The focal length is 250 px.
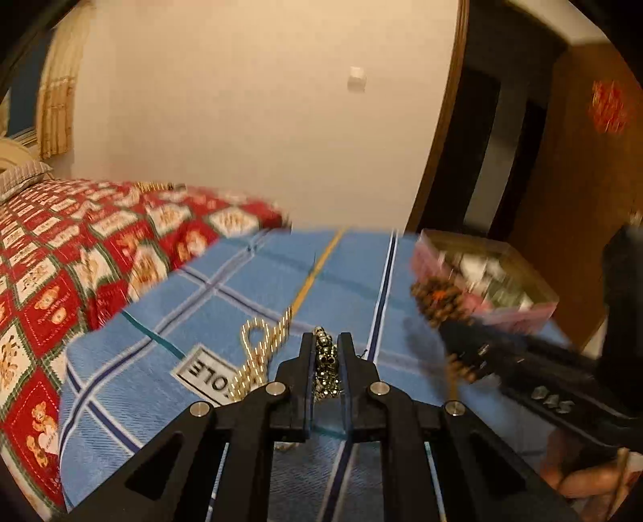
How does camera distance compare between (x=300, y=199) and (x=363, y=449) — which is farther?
(x=300, y=199)

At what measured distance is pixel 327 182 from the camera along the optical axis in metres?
1.265

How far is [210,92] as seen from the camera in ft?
3.357

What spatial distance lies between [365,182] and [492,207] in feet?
7.836

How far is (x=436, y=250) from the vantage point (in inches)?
13.40

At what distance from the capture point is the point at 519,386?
0.222 ft

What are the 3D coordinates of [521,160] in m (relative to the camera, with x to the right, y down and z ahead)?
(2.441, -1.452, 2.085)

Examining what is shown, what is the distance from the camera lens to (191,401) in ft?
0.417

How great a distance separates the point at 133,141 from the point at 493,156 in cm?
361.0

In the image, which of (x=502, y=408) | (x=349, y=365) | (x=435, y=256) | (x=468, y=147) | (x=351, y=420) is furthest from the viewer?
(x=468, y=147)

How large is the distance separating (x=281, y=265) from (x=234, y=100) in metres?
1.331

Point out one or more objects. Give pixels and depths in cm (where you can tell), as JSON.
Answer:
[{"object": "pink metal tin", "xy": [519, 313], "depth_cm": 21.3}, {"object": "gold bead necklace", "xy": [265, 345]}, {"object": "blue checked cloth", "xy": [225, 305], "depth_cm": 20.4}]

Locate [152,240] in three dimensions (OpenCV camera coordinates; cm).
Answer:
(-22.5, -4.9, 26.5)

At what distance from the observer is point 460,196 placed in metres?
2.592

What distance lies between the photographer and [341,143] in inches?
44.73

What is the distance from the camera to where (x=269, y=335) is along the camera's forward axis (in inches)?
7.56

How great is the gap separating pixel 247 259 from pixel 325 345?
17.4 cm

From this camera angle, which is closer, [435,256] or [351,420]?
[351,420]
